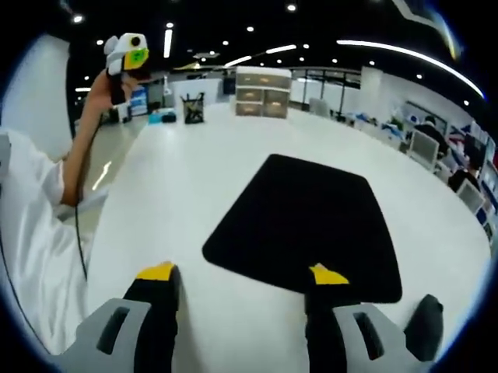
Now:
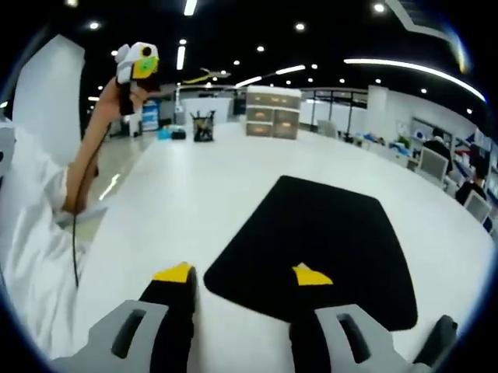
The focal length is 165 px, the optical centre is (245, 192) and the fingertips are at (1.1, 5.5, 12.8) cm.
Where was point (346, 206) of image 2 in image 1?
[334, 184]
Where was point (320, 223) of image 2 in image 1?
[309, 200]
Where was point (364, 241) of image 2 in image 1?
[351, 218]
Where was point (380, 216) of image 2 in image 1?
[367, 195]
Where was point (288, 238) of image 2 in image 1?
[280, 215]
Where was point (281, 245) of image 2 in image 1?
[274, 221]
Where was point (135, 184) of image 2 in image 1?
[130, 171]
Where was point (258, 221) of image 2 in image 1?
[251, 198]
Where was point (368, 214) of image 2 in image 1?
[355, 192]
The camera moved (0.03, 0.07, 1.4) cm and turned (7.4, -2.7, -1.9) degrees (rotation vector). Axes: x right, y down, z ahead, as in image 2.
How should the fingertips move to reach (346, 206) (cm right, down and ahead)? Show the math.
Match in image 1: (334, 184)
Lens distortion: too large to triangulate
Depth ≈ 22.0 cm
Right of the camera ≈ 15.6 cm
Down from the camera ≈ 2.1 cm
Offset = (right, down, depth) − fingertips = (15.6, 2.1, 22.0) − (1.1, 5.5, 12.8) = (14.5, -3.4, 9.2) cm
Would the fingertips close on that exact spot? no
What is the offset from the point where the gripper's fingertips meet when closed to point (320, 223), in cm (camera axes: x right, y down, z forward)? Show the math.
Match in image 1: (309, 200)
Lens distortion: small
Without the rotation = (309, 200) rotated by (-7.4, 2.7, 1.9) degrees = (319, 224)
Shift in x = 319 − 320 = -1 px, too small to triangulate
Depth ≈ 18.3 cm
Right of the camera ≈ 9.0 cm
Down from the camera ≈ 3.7 cm
Offset = (right, down, depth) − fingertips = (9.0, 3.7, 18.3) − (1.1, 5.5, 12.8) = (7.9, -1.8, 5.5) cm
Would the fingertips close on that exact spot? no
